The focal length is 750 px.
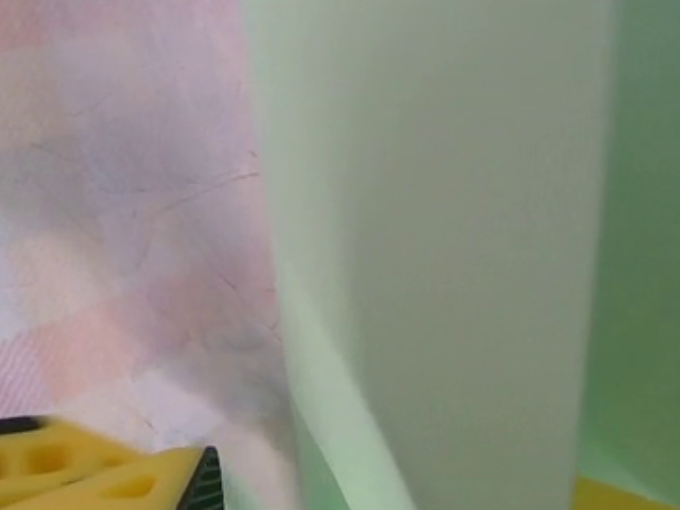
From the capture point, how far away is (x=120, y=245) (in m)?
0.222

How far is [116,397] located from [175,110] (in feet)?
0.502

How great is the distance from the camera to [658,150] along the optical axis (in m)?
0.080

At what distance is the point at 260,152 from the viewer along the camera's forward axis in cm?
14.1

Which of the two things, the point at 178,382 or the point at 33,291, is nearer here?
the point at 178,382

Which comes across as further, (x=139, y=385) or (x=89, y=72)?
(x=139, y=385)

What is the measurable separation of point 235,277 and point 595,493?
0.351 feet

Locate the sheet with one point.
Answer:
(440, 220)

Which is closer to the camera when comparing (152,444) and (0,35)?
(0,35)

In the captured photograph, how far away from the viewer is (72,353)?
12.30 inches

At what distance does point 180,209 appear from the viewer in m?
0.180

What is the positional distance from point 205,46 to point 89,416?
8.96 inches

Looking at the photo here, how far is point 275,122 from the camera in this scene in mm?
126

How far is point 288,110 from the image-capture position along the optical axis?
0.118m

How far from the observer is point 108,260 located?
0.235 metres

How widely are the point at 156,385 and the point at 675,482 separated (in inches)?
6.99

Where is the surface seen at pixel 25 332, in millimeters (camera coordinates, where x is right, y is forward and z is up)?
(-159, 373, -39)

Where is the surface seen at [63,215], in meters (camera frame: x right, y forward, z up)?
(-0.097, 0.257, 0.014)
